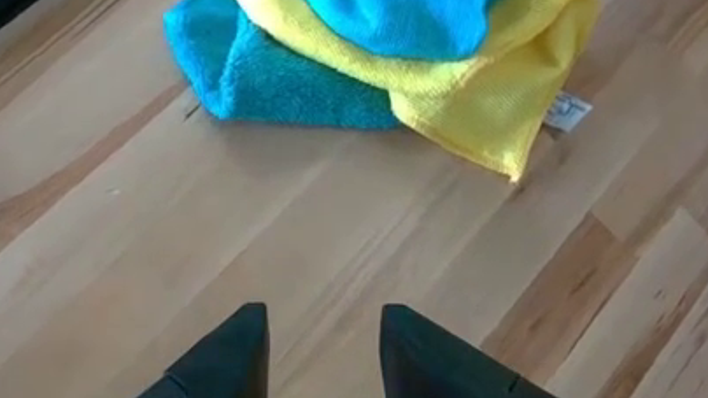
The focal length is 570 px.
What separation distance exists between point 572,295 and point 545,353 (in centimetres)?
4.0

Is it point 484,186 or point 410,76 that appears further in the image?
point 484,186

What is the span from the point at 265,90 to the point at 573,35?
0.178 metres

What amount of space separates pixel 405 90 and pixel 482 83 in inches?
1.80

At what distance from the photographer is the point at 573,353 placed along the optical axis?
347 mm

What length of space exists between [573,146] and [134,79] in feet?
0.899

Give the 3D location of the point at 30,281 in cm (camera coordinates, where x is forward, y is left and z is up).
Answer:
(27.1, 16.6, -4.2)

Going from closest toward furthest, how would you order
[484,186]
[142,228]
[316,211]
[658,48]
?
[142,228]
[316,211]
[484,186]
[658,48]

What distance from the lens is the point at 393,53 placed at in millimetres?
312

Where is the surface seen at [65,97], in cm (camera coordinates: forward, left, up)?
(29.8, 15.9, 5.7)

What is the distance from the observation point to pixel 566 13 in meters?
0.339

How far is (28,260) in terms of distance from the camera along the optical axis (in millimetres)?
273

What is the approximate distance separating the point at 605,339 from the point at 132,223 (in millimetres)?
285

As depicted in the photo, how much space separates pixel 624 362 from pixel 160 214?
28.6 centimetres

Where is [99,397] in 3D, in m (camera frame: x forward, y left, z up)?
(0.267, 0.129, -0.100)

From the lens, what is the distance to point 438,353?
0.083 meters

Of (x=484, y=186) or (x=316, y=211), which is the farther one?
(x=484, y=186)

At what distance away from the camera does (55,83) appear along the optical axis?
29.9cm

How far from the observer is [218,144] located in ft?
1.040

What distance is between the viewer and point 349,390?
30.4 centimetres

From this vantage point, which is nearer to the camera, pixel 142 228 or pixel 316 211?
pixel 142 228

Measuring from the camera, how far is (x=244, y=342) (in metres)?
0.083

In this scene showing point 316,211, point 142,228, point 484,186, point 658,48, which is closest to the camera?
point 142,228
